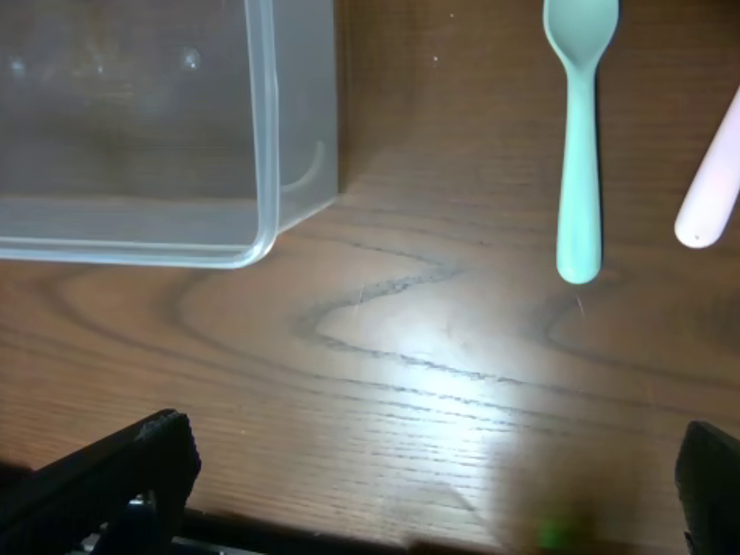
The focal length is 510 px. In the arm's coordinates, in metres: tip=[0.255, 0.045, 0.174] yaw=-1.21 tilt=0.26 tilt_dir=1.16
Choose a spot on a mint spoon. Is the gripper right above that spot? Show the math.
Mint spoon: pixel (577, 38)
Going straight down, the gripper lands at: (495, 254)
Gap right in the image ≈ 0.034 m
Gap up in the image ≈ 0.105 m
Image right, in the arm's axes = (cos(yaw), sin(yaw)) = (cos(-1.21), sin(-1.21)) = (0.353, -0.936)
Image up, in the arm's axes = (-sin(yaw), cos(yaw)) = (0.936, 0.353)
Move = gap right * image right + gap up * image up = 0.034 * (0.353, -0.936) + 0.105 * (0.936, 0.353) = (0.110, 0.005) m
Goal = tip + move = (0.255, 0.045) + (0.110, 0.005) = (0.365, 0.050) m
Distance to move = sqrt(0.110^2 + 0.005^2) = 0.110 m
Lined up (within 0.02 m)? 0.110 >= 0.02, so no
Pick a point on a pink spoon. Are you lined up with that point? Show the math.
Pink spoon: pixel (708, 205)
Going straight down, the gripper lands at: (495, 254)
Gap right in the image ≈ 0.100 m
Gap up in the image ≈ 0.031 m
Image right, in the arm's axes = (cos(yaw), sin(yaw)) = (cos(-1.21), sin(-1.21)) = (0.353, -0.936)
Image up, in the arm's axes = (-sin(yaw), cos(yaw)) = (0.936, 0.353)
Move = gap right * image right + gap up * image up = 0.100 * (0.353, -0.936) + 0.031 * (0.936, 0.353) = (0.064, -0.083) m
Goal = tip + move = (0.255, 0.045) + (0.064, -0.083) = (0.319, -0.038) m
Distance to move = sqrt(0.064^2 + (-0.083)^2) = 0.105 m
Lined up (within 0.02 m)? 0.105 >= 0.02, so no
